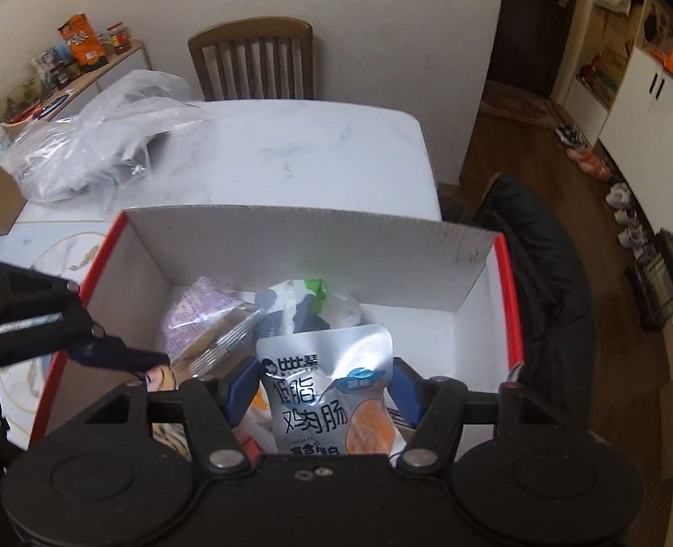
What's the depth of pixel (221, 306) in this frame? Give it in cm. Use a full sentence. Pixel (221, 306) has a depth from the camera of 22.0cm.
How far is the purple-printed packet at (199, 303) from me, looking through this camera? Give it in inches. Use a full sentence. The camera is separated from the purple-printed packet at (199, 303) by 8.7in.
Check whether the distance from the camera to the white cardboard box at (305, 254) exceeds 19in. No.
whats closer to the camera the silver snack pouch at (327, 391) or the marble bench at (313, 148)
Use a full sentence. In this photo, of the silver snack pouch at (327, 391) and the marble bench at (313, 148), the one closer to the camera is the silver snack pouch.
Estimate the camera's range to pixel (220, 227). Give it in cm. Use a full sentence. Pixel (220, 227) has a depth from the camera of 21.5cm.
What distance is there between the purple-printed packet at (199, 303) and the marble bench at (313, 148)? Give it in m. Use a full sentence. The purple-printed packet at (199, 303) and the marble bench at (313, 148) are 0.273m apart.
